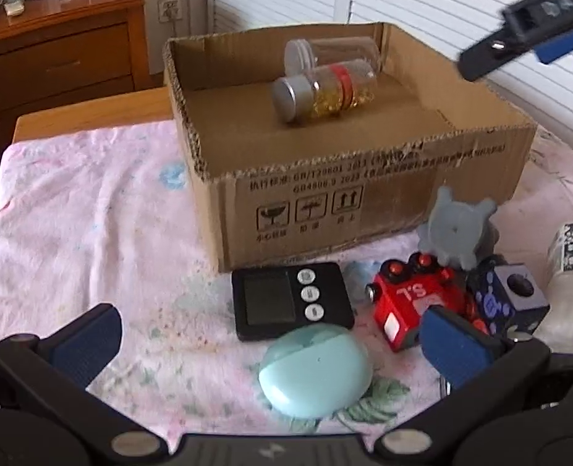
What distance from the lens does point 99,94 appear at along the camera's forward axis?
1.105m

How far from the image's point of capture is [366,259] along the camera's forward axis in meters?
0.310

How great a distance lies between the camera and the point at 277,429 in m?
0.222

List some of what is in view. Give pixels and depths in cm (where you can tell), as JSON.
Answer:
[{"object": "red toy vehicle", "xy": [413, 297], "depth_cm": 25.2}, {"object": "grey knob", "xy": [457, 230], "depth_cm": 25.0}, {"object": "black timer", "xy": [289, 301], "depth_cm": 27.2}, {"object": "capsule bottle", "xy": [325, 91], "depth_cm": 38.8}, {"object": "cardboard box", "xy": [339, 180], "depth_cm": 27.1}, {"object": "empty clear jar", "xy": [332, 55]}]

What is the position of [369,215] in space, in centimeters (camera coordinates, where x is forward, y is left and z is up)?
(30.2, -5.5, 1.1)

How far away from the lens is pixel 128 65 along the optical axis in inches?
43.25

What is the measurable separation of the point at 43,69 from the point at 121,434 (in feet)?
3.770

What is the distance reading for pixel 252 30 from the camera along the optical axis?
1.427ft

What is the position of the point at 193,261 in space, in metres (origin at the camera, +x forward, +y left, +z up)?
(0.304, 0.062, -0.019)

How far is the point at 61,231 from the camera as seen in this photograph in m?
0.316

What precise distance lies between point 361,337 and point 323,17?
2.865 ft

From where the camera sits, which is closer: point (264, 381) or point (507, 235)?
point (264, 381)

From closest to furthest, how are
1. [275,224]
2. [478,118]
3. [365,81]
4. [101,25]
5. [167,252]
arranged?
[275,224], [167,252], [478,118], [365,81], [101,25]

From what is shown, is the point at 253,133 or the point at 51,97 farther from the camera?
the point at 51,97

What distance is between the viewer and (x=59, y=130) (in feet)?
1.370

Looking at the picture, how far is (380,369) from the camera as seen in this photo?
0.250m

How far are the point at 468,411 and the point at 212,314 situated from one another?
0.216 m

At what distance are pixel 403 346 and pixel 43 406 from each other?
8.48 inches
